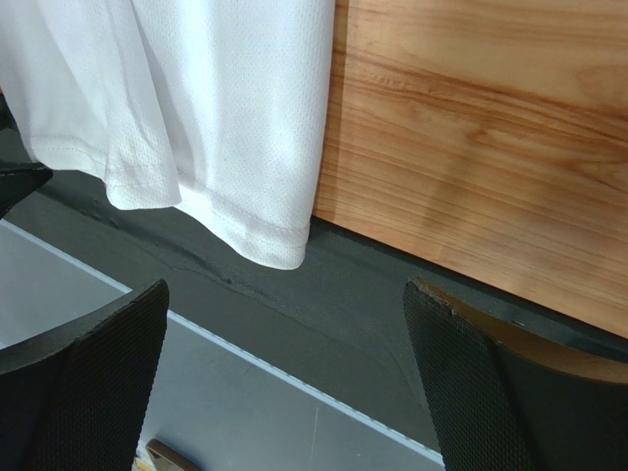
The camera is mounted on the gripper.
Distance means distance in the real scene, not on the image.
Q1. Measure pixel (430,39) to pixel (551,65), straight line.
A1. 32 mm

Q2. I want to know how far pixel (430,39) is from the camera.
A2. 119 mm

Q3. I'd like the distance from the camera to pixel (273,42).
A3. 137 mm

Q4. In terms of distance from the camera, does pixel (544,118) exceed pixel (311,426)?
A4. no

